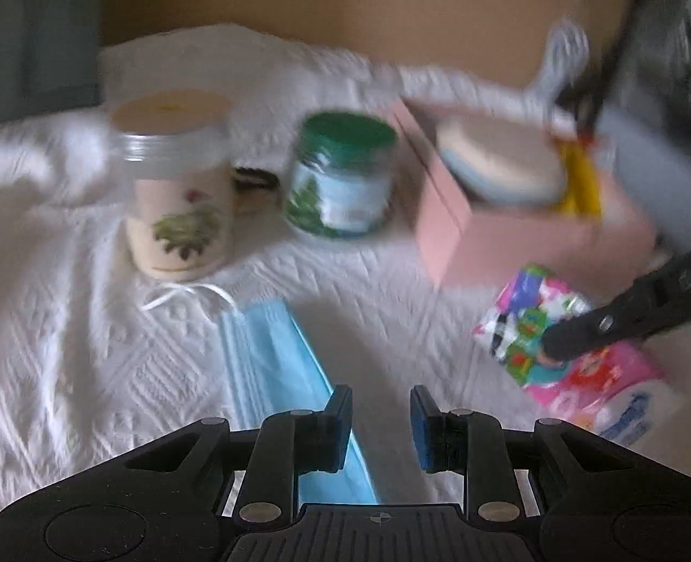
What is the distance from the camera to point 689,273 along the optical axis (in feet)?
0.32

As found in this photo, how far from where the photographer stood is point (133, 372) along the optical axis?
18.9 cm

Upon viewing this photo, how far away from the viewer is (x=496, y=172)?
241 mm

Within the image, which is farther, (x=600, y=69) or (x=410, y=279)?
(x=600, y=69)

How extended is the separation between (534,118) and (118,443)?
51.2cm

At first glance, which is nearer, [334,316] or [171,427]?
[171,427]

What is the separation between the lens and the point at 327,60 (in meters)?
0.36

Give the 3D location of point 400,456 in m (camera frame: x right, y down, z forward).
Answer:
(0.025, 0.083, 0.178)

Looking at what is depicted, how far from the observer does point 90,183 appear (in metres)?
0.29

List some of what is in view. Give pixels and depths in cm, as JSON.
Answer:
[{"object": "blue face mask", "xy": [280, 366], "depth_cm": 19.6}, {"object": "cream floral jar", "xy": [178, 189], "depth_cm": 20.0}, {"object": "white cloth", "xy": [53, 318], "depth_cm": 20.1}, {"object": "green-lidded jar", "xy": [343, 182], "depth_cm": 23.9}]

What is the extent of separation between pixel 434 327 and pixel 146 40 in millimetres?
339

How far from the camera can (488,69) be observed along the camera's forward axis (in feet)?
1.39

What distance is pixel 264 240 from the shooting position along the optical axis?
0.28 meters

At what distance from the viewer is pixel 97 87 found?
227 mm

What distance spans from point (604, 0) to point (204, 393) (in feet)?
2.01

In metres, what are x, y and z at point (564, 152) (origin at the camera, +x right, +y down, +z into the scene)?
(0.186, -0.113, 0.300)

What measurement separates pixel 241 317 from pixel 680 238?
407mm

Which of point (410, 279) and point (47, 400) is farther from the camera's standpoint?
point (410, 279)
